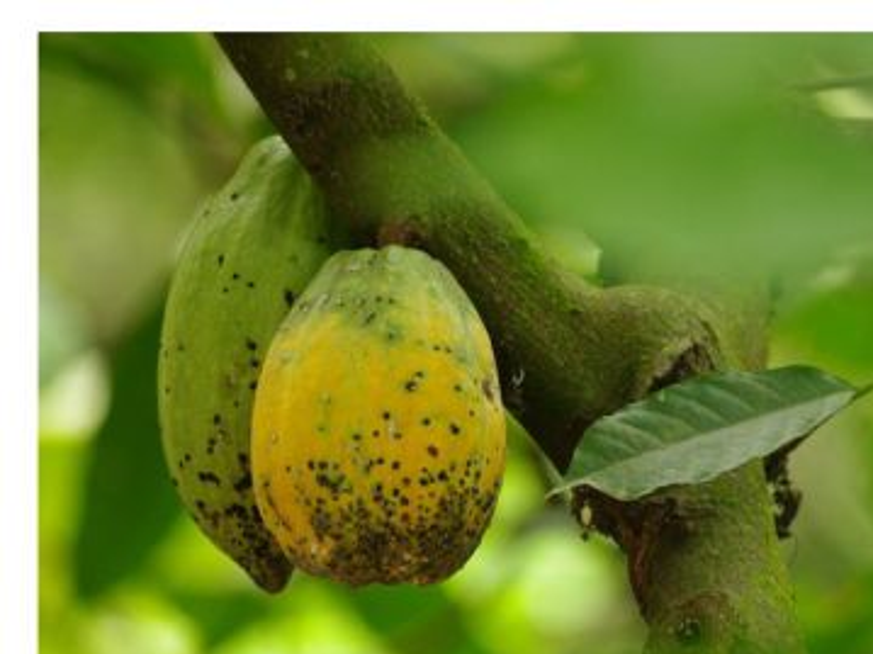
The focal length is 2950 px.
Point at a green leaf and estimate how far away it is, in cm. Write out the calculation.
Pixel: (703, 429)
Edge pixels: (555, 489), (852, 387)
Size in pixels = sqrt((852 - 555)**2 + (489 - 387)**2) = 314 px
True size ~ 11.8 cm
Depth = focal length * true size / size in pixels = 2950 * 11.8 / 314 = 110.9 cm
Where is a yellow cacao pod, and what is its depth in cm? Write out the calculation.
Pixel: (380, 424)
Edge pixels: (370, 582), (390, 246)
Size in pixels = sqrt((390 - 370)**2 + (582 - 246)**2) = 337 px
True size ~ 13.0 cm
Depth = focal length * true size / size in pixels = 2950 * 13.0 / 337 = 113.8 cm
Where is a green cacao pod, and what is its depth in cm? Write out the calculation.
Pixel: (237, 341)
Edge pixels: (212, 540), (261, 142)
Size in pixels = sqrt((261 - 212)**2 + (540 - 142)**2) = 401 px
True size ~ 16.7 cm
Depth = focal length * true size / size in pixels = 2950 * 16.7 / 401 = 122.9 cm
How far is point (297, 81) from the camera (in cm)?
112.5
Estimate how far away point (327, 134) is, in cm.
114.4
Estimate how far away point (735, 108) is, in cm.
62.2
